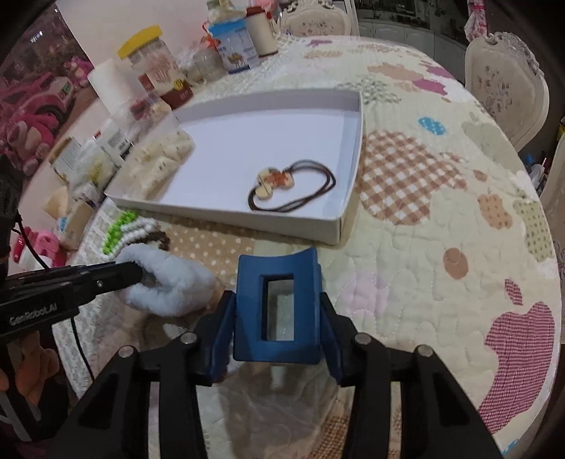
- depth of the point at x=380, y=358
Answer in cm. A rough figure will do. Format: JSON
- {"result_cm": 6}
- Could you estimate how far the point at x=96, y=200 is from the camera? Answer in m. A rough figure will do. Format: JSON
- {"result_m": 0.31}
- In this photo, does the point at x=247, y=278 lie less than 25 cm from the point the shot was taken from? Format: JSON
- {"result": true}
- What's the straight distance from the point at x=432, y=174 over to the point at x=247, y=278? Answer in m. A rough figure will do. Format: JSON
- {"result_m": 0.20}
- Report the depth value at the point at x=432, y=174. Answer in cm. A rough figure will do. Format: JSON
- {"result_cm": 16}
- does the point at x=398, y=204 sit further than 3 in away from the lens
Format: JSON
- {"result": true}
